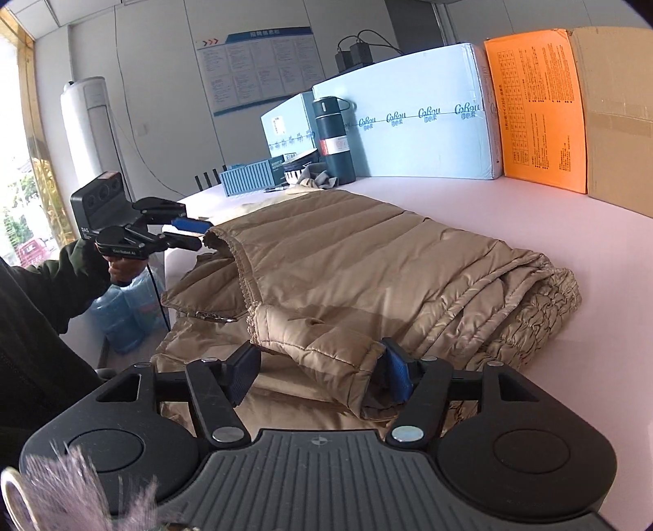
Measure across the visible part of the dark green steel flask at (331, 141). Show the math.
Physical size ≈ 7.1 cm
Endpoints: (318, 144), (347, 138)
Size in the image = √((347 − 318)² + (144 − 138)²) = 30 px
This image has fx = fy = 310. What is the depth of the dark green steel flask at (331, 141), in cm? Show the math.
Depth = focal length × physical size / size in the image = 310 × 7.1 / 30 = 73.4 cm
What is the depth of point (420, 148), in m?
0.598
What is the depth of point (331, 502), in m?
0.039
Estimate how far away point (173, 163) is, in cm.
220.9
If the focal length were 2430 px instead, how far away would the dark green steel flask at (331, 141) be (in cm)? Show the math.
Depth = focal length × physical size / size in the image = 2430 × 7.1 / 30 = 575.1 cm
